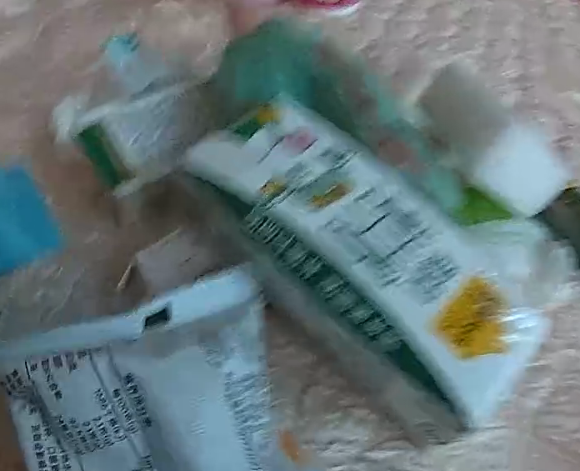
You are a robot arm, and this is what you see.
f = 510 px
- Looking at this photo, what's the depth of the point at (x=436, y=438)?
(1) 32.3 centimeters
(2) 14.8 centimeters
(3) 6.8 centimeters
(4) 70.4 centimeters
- 2
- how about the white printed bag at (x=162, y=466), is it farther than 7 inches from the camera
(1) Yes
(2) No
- 2
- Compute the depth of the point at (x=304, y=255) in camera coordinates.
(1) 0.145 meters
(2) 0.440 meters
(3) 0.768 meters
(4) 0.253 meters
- 1
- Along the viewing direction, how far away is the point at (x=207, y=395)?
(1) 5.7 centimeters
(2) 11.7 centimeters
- 2
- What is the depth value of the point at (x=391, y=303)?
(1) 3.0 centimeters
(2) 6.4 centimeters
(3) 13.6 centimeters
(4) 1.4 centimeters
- 3
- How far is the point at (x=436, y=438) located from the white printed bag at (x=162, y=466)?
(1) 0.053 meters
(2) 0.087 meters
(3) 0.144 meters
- 2
